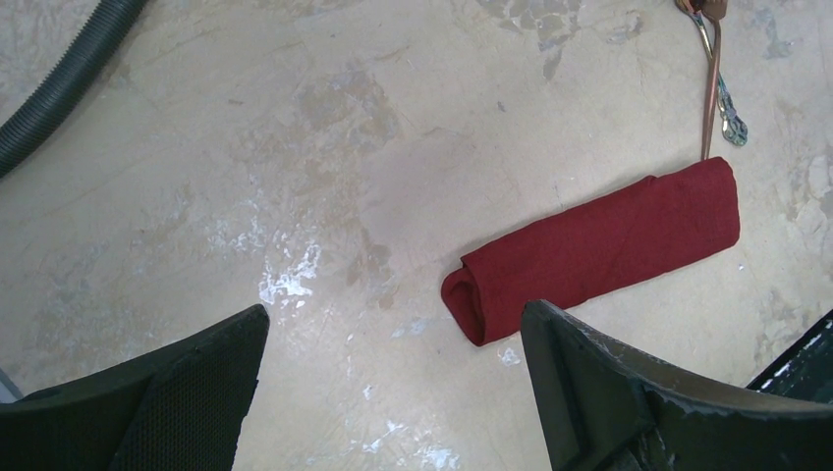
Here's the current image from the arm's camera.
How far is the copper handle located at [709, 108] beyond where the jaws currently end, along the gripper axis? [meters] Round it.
0.30 m.
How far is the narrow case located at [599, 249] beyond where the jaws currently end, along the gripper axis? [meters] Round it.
0.16 m.
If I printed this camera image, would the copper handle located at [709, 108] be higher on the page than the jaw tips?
Yes.
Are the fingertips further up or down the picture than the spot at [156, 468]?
Up.
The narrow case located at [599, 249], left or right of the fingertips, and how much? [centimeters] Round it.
16 cm to the right.
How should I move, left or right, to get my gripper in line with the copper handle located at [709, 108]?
Right.
